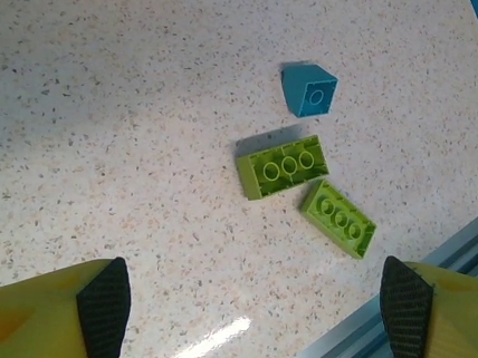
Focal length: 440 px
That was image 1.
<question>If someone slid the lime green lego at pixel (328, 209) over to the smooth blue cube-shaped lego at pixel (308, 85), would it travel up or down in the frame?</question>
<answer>Up</answer>
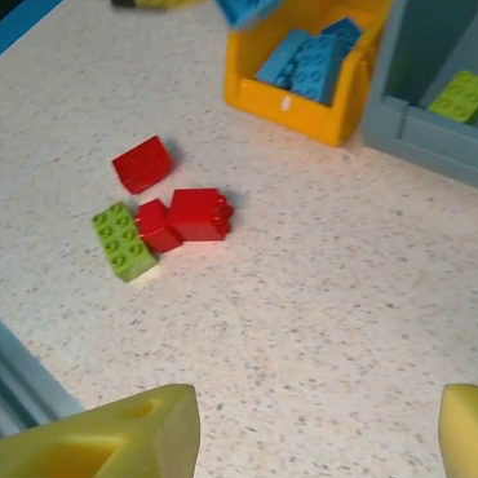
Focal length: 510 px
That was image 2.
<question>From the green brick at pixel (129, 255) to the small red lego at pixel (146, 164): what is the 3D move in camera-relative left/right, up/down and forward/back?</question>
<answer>Right by 0.1 centimeters, up by 7.6 centimeters, forward by 3.7 centimeters</answer>
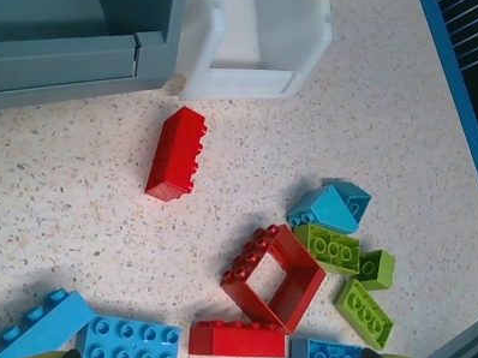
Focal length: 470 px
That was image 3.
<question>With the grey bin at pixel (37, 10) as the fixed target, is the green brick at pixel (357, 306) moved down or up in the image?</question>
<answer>Up</answer>
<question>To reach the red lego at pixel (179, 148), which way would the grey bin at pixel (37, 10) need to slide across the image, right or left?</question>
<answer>Right</answer>
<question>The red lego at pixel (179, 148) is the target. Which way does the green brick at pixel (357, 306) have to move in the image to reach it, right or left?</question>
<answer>Left</answer>
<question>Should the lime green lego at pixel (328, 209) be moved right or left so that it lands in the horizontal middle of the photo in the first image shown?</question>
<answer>Left</answer>
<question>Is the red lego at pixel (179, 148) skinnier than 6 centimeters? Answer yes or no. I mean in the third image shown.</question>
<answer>Yes</answer>
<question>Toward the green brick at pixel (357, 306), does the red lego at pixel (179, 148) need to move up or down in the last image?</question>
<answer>Down</answer>
